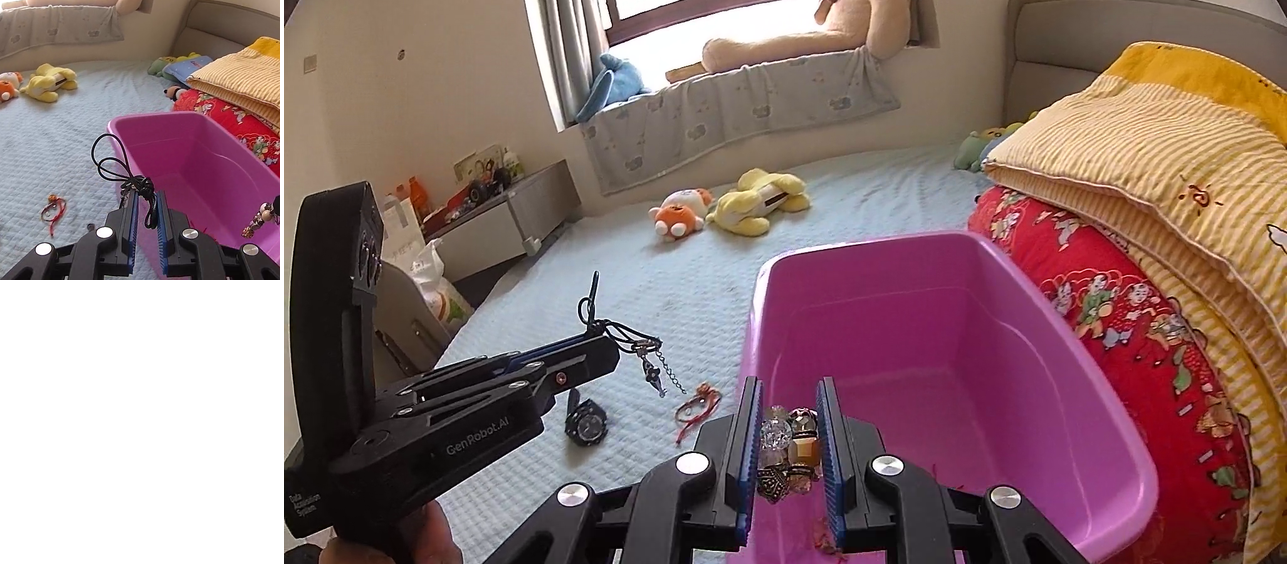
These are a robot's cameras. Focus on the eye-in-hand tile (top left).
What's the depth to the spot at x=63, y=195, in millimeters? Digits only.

420

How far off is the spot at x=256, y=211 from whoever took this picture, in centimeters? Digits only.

33.8

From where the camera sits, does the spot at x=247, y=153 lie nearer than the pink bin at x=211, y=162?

Yes.

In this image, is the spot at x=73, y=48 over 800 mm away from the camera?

Yes.

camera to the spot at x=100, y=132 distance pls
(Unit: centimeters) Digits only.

64.3

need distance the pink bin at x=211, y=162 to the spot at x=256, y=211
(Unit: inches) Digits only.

6.3

